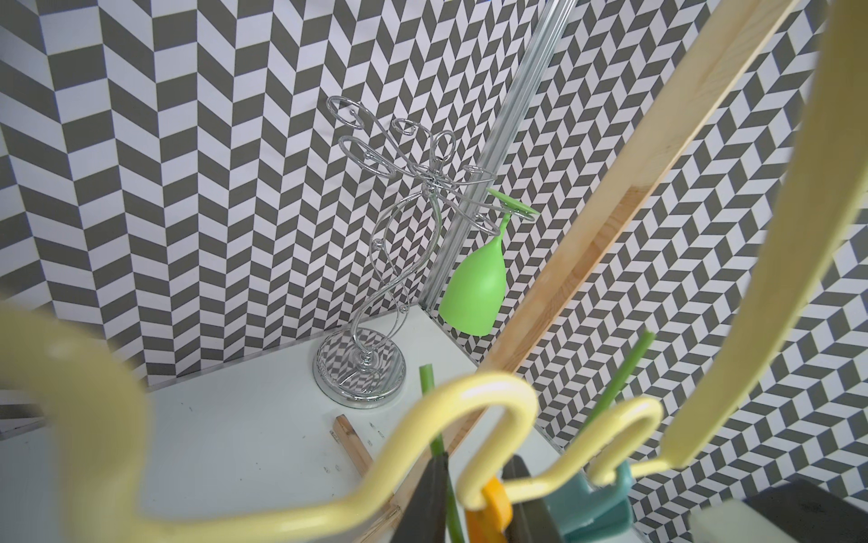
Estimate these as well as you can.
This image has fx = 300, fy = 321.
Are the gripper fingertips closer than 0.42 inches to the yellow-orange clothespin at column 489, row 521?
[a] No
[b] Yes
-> a
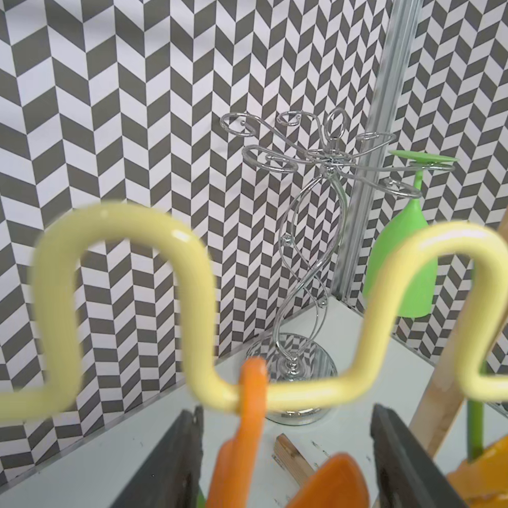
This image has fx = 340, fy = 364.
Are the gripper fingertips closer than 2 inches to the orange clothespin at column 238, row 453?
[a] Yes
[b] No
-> a
